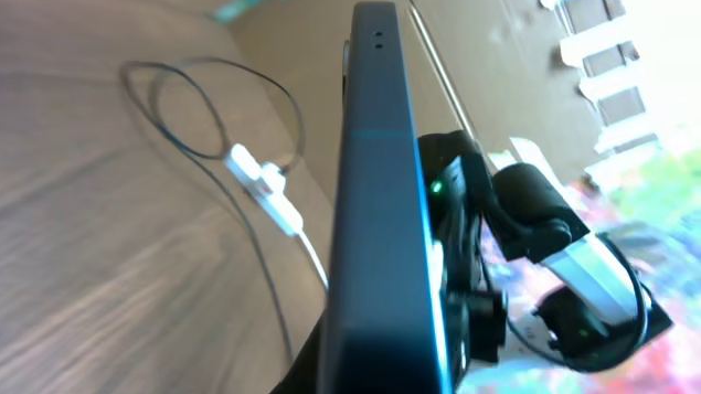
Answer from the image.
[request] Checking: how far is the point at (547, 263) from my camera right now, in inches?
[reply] I'd say 13.5 inches.
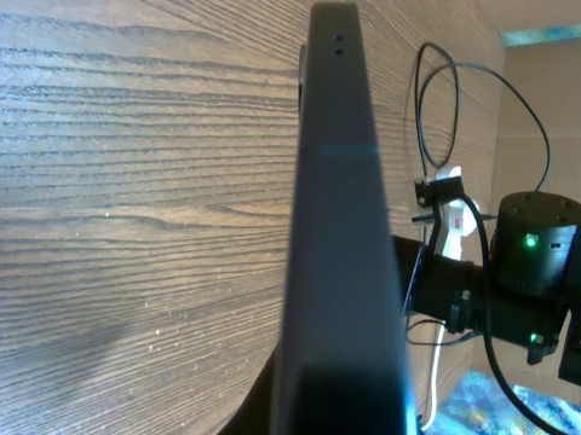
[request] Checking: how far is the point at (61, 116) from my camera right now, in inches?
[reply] I'd say 8.2 inches.
